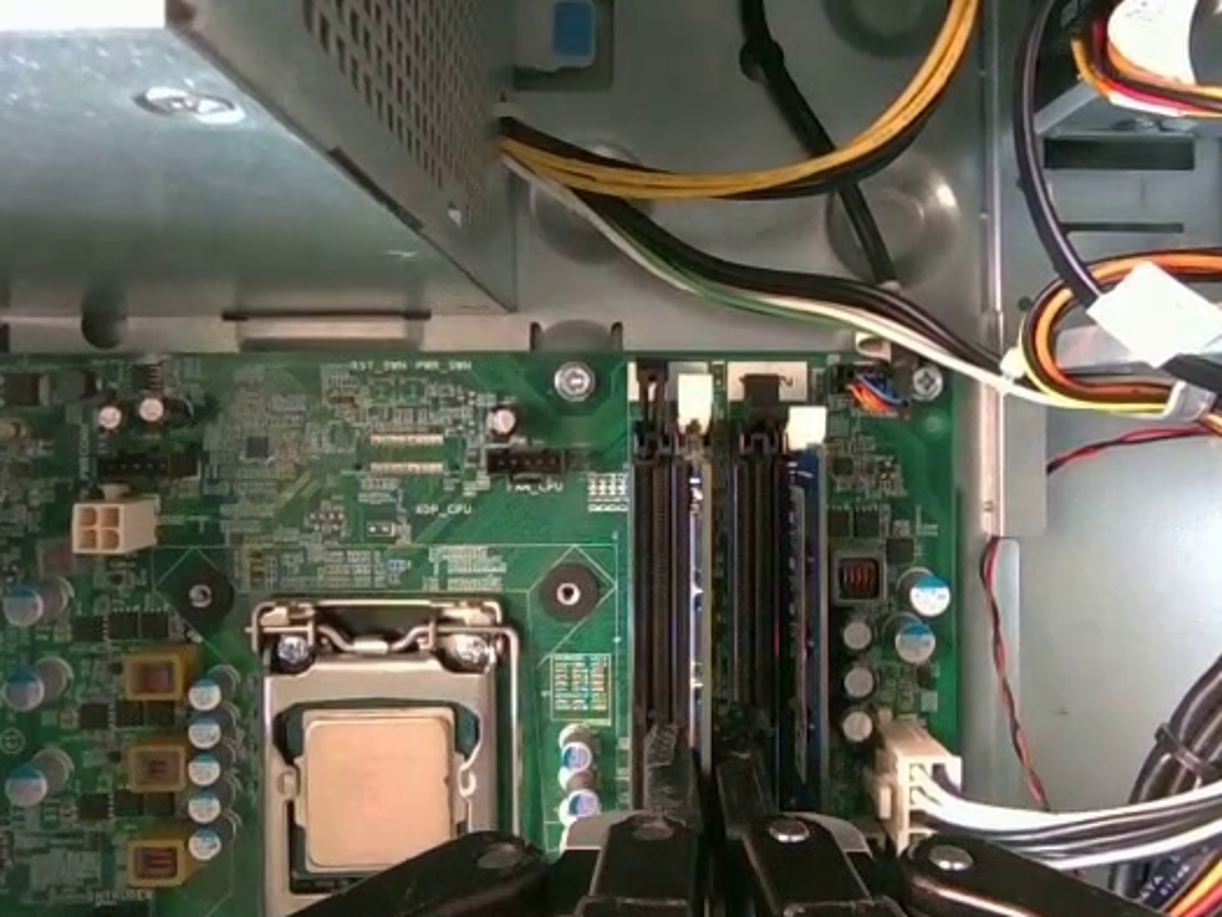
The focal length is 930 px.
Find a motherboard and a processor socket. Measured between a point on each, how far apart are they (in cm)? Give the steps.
Motherboard: pixel (371, 465), depth: about 18.9 cm
Processor socket: pixel (381, 778), depth: about 18.3 cm
Offset in the image plane: about 6.2 cm
Depth offset = 18.9 - 18.3 = 0.6 cm
Straight-line distance = sqrt(offset in the image plane^2 + depth offset^2) = sqrt(6.2^2 + 0.6^2) = 6.2 cm
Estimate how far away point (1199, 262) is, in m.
0.142
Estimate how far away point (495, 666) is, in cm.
18.7
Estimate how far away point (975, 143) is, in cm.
20.1
